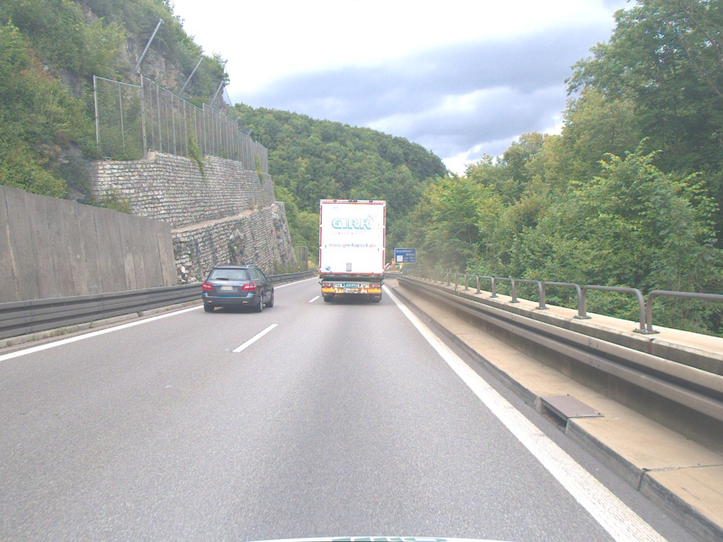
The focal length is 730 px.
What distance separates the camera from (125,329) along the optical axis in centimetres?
1676

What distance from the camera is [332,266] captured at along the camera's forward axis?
90.1 feet

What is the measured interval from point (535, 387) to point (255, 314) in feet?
48.0

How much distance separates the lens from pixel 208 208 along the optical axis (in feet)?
134

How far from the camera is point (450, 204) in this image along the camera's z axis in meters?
57.7

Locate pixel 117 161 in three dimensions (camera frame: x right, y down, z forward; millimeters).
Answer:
(-9656, -4120, 28714)

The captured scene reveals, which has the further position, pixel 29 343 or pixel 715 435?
pixel 29 343

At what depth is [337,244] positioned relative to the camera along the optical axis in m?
27.4

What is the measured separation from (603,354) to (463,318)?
11.0m

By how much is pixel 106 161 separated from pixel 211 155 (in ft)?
59.9

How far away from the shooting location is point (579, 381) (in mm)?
8779

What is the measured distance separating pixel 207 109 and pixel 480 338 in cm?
3565

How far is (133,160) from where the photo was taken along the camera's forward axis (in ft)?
97.2

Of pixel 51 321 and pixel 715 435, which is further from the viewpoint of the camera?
pixel 51 321

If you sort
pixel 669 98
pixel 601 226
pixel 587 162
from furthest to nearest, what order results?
pixel 587 162 > pixel 669 98 > pixel 601 226

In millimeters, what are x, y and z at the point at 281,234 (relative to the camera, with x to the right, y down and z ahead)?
(-7893, -3455, 72037)

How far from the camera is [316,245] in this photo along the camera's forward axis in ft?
89.9

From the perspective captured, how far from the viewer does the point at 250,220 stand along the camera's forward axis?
5102 cm

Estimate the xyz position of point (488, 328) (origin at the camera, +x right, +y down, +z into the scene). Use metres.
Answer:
(2.65, 1.14, 15.28)

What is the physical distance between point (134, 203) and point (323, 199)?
779 cm

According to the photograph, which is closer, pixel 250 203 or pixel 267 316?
pixel 267 316

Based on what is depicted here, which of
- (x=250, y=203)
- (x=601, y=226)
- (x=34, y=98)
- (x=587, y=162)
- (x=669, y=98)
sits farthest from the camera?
(x=250, y=203)

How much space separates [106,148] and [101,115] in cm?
387
